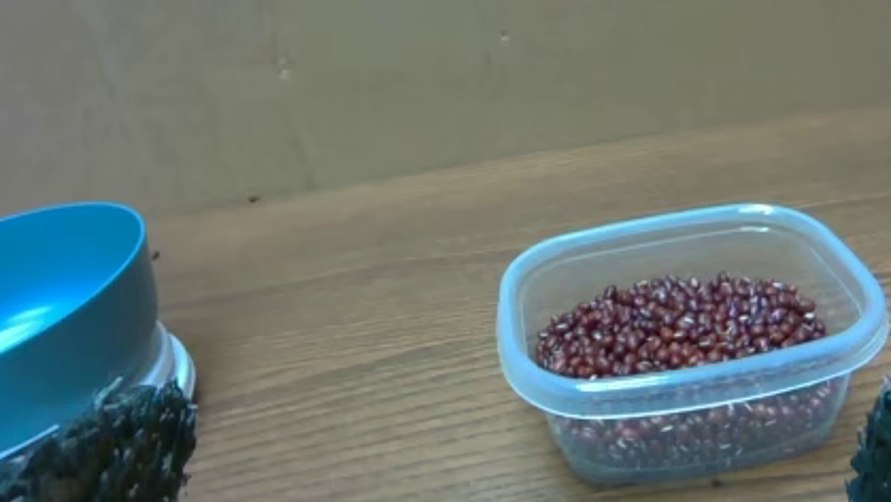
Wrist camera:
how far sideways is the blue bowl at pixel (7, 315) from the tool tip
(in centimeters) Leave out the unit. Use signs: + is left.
30.8
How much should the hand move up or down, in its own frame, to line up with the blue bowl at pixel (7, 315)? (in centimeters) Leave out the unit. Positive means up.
-17.1
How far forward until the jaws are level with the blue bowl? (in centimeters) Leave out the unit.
25.4
